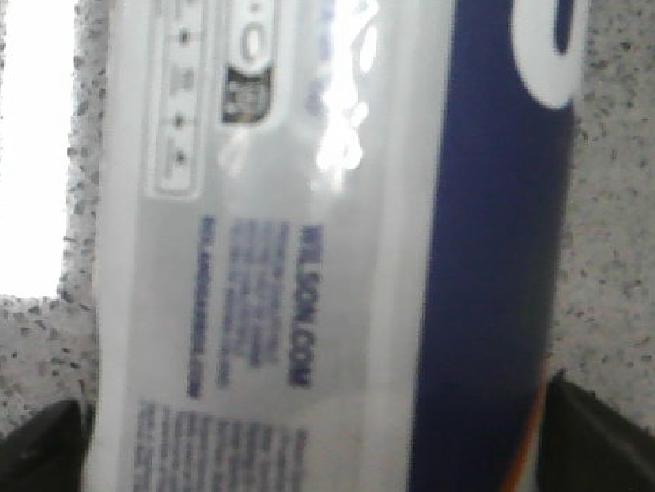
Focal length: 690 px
[INFO] measured fingertip distance to the can at pixel (340, 119): 2.4 in
